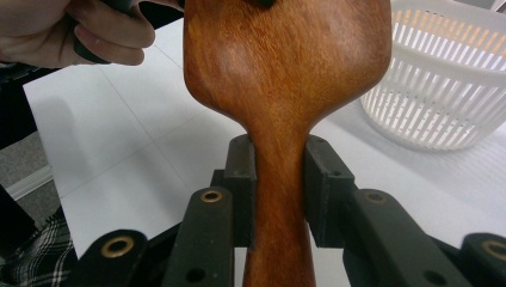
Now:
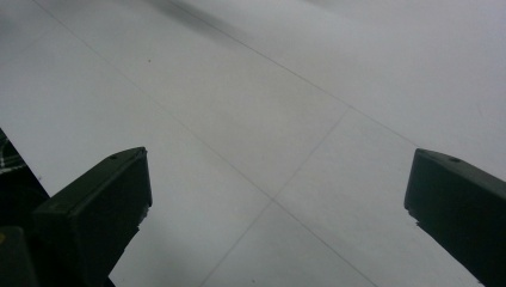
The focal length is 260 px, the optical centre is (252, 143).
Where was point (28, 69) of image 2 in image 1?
[115, 189]
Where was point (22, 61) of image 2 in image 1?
[111, 178]
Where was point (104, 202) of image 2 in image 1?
on the gripper
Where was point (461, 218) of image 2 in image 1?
on the gripper
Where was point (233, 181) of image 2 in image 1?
out of view
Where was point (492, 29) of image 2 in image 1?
out of view
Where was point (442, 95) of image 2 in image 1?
out of view
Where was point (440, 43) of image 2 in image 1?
out of view
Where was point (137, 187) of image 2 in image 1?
on the gripper
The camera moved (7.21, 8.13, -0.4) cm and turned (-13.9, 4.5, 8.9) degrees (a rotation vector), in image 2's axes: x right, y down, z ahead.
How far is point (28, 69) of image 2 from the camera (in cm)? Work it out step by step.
Match in image 1: (115, 189)
Lens distortion: small
Without the rotation = (115, 189) rotated by (13.9, -4.5, -8.9) degrees = (96, 149)
Disparity in y = 149 − 69 = 80 px
Pixels from centre = 149 − 143 = 6 px
Depth = (focal length × move down − pixels from centre × move ahead) ÷ disparity = (260 × 8.13 − 6 × (-0.4)) ÷ 80 = (2113.8 − (-2.4)) ÷ 80 = 2116.2 ÷ 80 = 26.5 cm
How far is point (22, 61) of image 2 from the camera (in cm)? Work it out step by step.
Match in image 1: (111, 178)
Lens distortion: small
Without the rotation = (111, 178) rotated by (13.9, -4.5, -8.9) degrees = (88, 139)
Disparity in y = 139 − 61 = 78 px
Pixels from centre = 139 − 143 = -4 px
Depth = (focal length × move down − pixels from centre × move ahead) ÷ disparity = (260 × 8.13 − (-4) × (-0.4)) ÷ 78 = (2113.8 − 1.6) ÷ 78 = 2112.2 ÷ 78 = 27.1 cm
